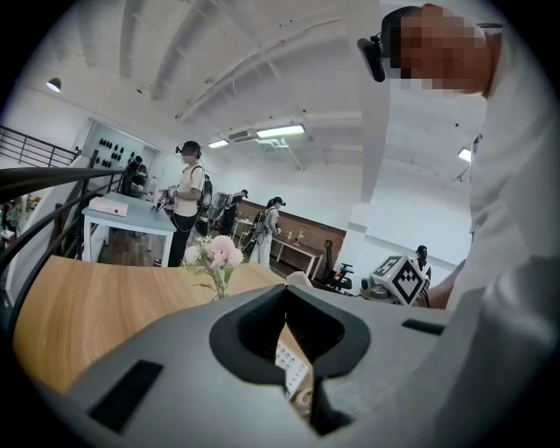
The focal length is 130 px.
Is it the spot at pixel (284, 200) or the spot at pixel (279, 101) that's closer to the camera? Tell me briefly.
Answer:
The spot at pixel (279, 101) is nearer the lens.
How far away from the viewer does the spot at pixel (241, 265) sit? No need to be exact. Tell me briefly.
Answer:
The camera is 0.9 meters from the spot at pixel (241, 265).
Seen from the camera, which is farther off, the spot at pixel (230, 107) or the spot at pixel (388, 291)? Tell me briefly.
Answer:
The spot at pixel (230, 107).
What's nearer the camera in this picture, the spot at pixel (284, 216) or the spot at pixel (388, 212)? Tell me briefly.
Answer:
The spot at pixel (388, 212) is in front.
